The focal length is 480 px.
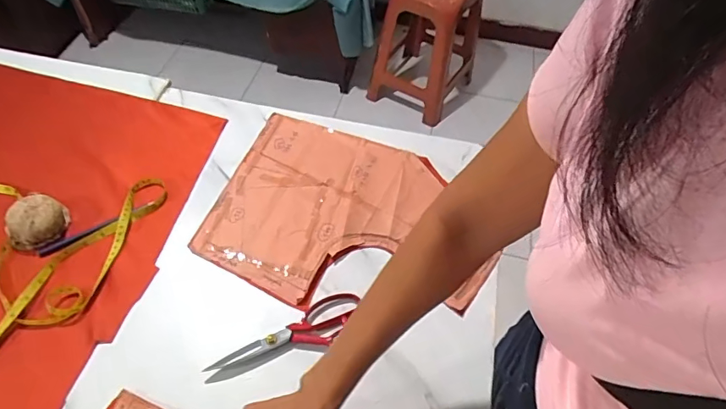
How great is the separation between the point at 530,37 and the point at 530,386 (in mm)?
2141

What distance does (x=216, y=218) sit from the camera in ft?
2.265

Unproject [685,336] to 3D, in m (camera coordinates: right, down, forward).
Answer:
(0.122, 0.050, 0.185)

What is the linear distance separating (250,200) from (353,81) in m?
1.347

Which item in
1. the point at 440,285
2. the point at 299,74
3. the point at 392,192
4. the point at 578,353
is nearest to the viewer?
the point at 578,353

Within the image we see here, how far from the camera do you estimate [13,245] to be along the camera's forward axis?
622 millimetres

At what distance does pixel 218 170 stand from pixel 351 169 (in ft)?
0.683

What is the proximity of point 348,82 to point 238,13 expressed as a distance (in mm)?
496

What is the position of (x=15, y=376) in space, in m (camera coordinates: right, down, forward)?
(-0.413, 0.204, 0.553)

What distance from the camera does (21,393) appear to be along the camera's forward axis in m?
0.550

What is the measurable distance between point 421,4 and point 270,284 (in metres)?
1.383

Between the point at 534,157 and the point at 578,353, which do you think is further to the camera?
the point at 534,157

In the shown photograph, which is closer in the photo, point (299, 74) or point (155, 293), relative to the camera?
point (155, 293)

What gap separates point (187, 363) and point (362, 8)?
1.418 meters

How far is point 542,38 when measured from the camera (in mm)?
2254

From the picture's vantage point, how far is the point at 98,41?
2011 millimetres

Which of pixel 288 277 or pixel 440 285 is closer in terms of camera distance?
pixel 440 285

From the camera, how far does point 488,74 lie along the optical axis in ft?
6.865

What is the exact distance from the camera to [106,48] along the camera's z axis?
2043mm

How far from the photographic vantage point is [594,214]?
197 mm

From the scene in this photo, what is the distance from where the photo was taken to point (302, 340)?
58.5cm

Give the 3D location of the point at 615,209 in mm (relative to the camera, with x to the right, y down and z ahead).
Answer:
(99, 2, 192)

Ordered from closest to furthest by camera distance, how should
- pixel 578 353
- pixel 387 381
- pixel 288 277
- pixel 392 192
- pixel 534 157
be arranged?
pixel 578 353 → pixel 534 157 → pixel 387 381 → pixel 288 277 → pixel 392 192
